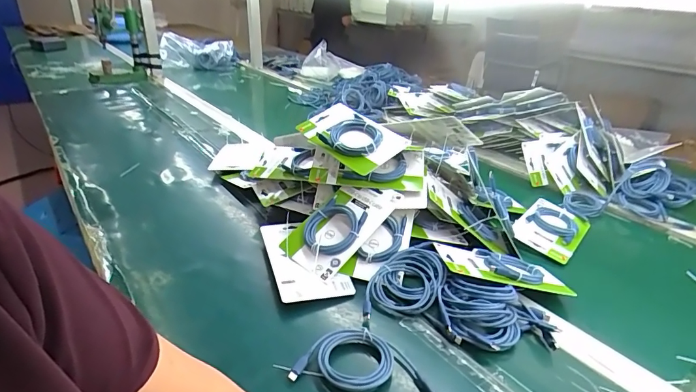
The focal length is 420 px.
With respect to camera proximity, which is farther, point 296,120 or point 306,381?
point 296,120

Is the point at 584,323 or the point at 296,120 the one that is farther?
the point at 296,120

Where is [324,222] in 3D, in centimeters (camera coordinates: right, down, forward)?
(-3.6, 4.0, 62.4)

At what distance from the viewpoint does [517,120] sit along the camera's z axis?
3.308 ft

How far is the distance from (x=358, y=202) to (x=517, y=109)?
1.909ft

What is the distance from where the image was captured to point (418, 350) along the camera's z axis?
0.484 metres

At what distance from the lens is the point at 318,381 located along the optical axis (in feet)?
1.428

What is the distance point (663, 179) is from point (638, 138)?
0.396m

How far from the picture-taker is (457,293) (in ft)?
1.762

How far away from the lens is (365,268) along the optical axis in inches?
23.56

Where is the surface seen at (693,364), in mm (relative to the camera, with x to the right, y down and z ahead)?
(406, 198, 489)

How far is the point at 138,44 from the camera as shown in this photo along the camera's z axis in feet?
5.204

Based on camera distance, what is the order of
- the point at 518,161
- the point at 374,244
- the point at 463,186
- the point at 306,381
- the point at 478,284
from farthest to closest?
the point at 518,161
the point at 463,186
the point at 374,244
the point at 478,284
the point at 306,381

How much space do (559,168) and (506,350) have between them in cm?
55.8

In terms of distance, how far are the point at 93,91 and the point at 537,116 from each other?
1.512m

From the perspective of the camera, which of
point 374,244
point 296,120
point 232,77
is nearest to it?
point 374,244

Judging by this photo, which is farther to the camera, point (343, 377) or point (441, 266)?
point (441, 266)

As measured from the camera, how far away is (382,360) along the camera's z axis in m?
0.457

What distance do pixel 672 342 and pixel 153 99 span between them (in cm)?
149.3

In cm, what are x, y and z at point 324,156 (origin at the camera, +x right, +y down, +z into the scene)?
(-4.1, -6.7, 71.0)

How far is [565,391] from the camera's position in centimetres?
44.4

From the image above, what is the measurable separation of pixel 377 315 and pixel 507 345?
15.7 centimetres

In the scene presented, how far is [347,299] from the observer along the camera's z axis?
1.802 feet
